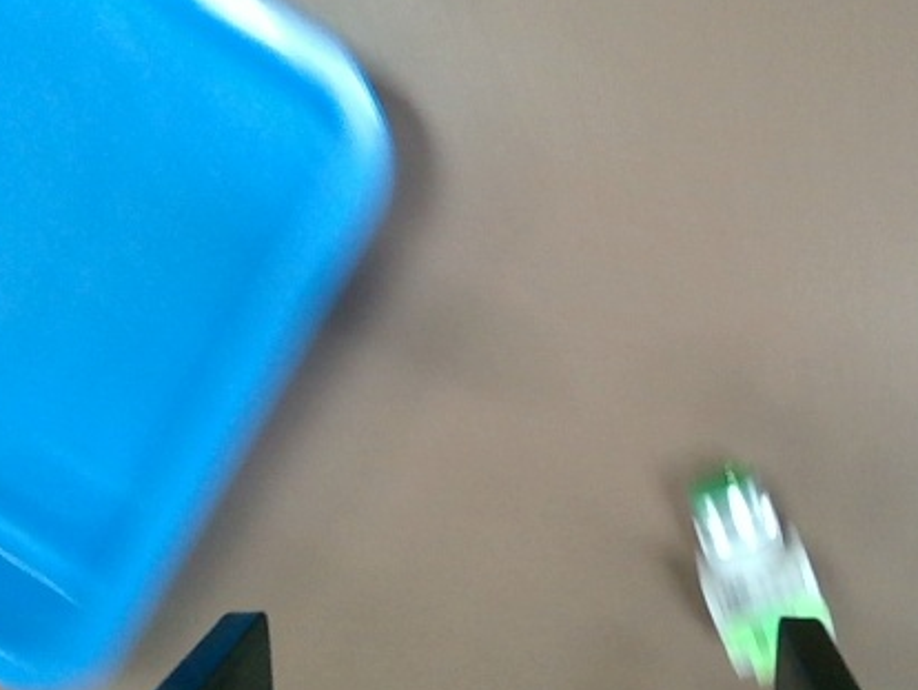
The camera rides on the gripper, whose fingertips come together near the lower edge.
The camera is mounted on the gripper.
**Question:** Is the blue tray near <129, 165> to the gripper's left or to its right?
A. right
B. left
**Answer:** B

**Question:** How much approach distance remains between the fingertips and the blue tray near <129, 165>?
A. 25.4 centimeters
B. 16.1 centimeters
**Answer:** B

